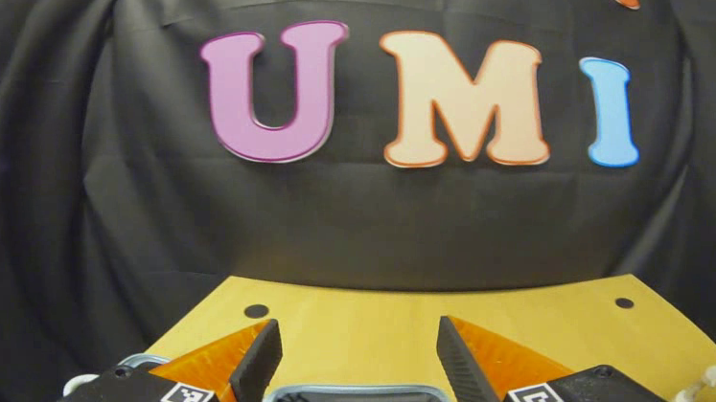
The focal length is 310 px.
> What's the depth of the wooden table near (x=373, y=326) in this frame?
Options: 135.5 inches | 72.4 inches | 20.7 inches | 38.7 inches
20.7 inches
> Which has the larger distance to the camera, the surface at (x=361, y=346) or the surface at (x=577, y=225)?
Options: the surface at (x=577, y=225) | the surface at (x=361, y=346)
the surface at (x=577, y=225)
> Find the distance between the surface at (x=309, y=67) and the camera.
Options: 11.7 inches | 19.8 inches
19.8 inches
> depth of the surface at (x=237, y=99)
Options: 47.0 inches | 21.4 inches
21.4 inches
